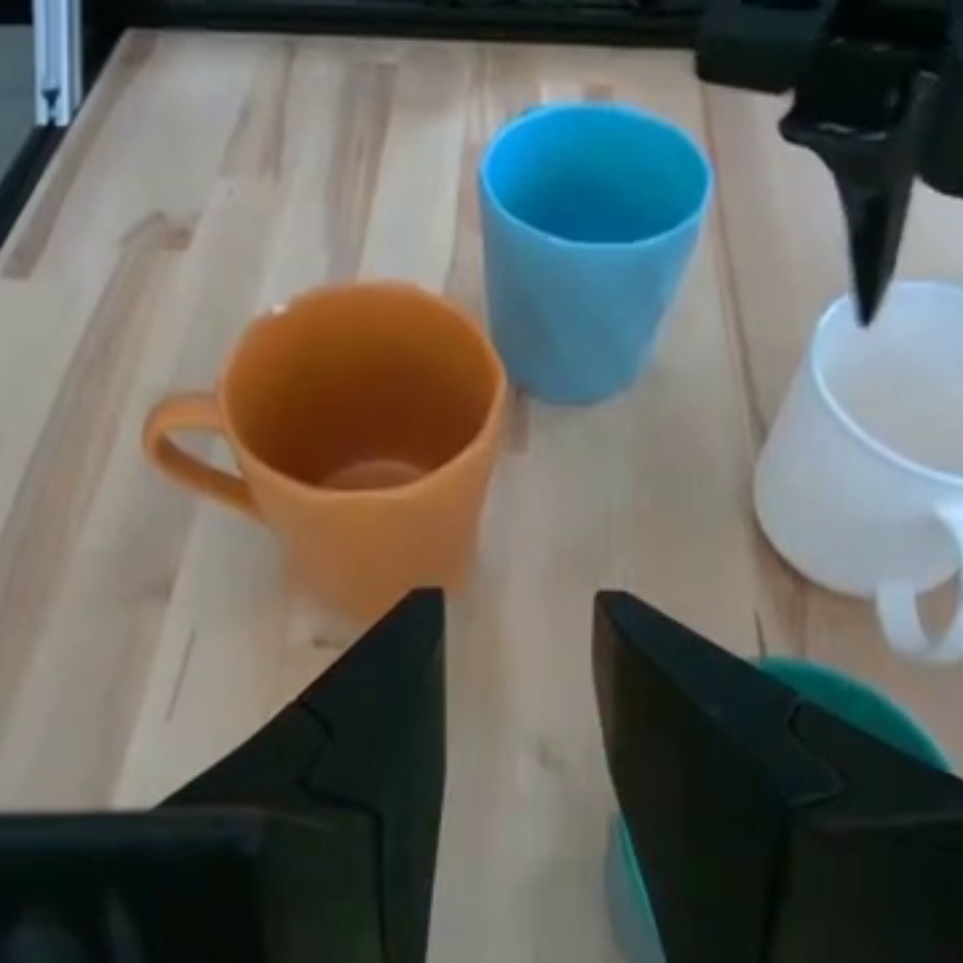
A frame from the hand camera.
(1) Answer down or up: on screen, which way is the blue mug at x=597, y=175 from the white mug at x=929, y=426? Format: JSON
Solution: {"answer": "up"}
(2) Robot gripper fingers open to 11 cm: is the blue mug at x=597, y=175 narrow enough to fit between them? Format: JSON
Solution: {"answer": true}
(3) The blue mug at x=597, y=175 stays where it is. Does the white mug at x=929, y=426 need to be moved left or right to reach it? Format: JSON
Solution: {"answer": "left"}
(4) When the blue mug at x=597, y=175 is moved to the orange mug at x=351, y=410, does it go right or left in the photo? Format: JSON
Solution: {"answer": "left"}
